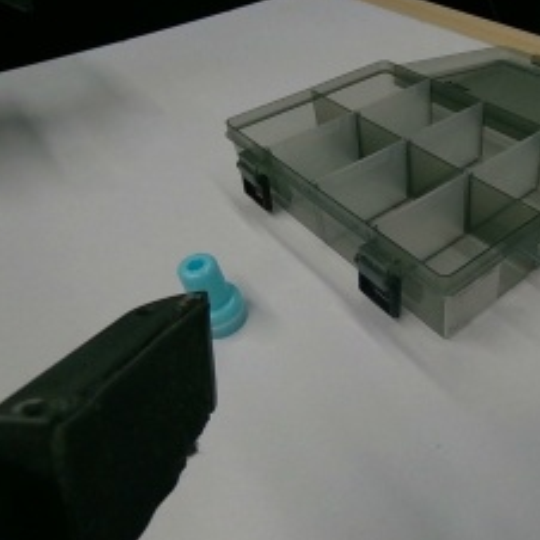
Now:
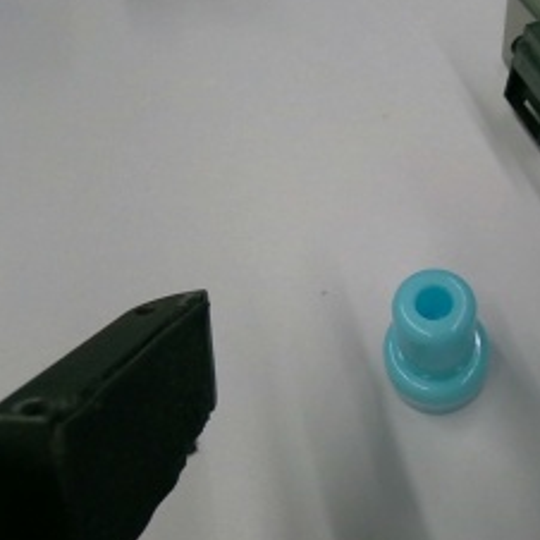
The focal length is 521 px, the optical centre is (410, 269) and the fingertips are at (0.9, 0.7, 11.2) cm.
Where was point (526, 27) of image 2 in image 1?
[239, 154]
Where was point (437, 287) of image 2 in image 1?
[198, 259]
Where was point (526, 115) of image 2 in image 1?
[257, 198]
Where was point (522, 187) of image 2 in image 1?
[262, 233]
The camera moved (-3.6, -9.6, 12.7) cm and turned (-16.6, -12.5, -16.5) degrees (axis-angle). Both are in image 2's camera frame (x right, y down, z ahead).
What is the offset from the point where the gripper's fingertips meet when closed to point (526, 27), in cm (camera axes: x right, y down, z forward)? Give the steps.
Match in image 1: (239, 154)
Lens distortion: small
Corrected for the turn = (239, 154) rotated by (16.6, 12.5, 16.5) degrees = (409, -43)
Disparity in x = 409 - 526 = -117 px
Pixels from centre = 409 - 410 = -1 px
Depth = (focal length · move right - pixels from centre · move ahead) / disparity = (521 · (-3.6) - (-1) · 12.7) / (-117) = (-1875.6 - (-12.7)) / (-117) = -1862.9 / (-117) = 15.9 cm
Right of the camera = (x - centre x) · depth / focal length = (526 - 410) · 15.9 / 521 = 3.5 cm
Down from the camera = (y - centre y) · depth / focal length = (27 - 269) · 15.9 / 521 = -7.4 cm
From the fingertips = (right, down, depth) - fingertips = (3.5, -7.4, 15.9) - (0.9, 0.7, 11.2) = (2.6, -8.1, 4.7) cm
If I closed now, would that point be between the fingertips? no
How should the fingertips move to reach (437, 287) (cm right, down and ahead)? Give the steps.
Match in image 1: (198, 259)
Lens distortion: small
Corrected for the turn = (198, 259) rotated by (16.6, 12.5, 16.5) degrees = (345, 64)
Disparity in y = 64 - 287 = -223 px
Pixels from centre = 64 - 269 = -205 px
Depth = (focal length · move down - pixels from centre · move ahead) / disparity = (521 · (-9.6) - (-205) · 12.7) / (-223) = (-5001.6 - (-2603.5)) / (-223) = -2398.1 / (-223) = 10.8 cm
Right of the camera = (x - centre x) · depth / focal length = (437 - 410) · 10.8 / 521 = 0.6 cm
Down from the camera = (y - centre y) · depth / focal length = (287 - 269) · 10.8 / 521 = 0.4 cm
From the fingertips = (right, down, depth) - fingertips = (0.6, 0.4, 10.8) - (0.9, 0.7, 11.2) = (-0.3, -0.3, -0.4) cm
If I closed now, would that point be between the fingertips? yes
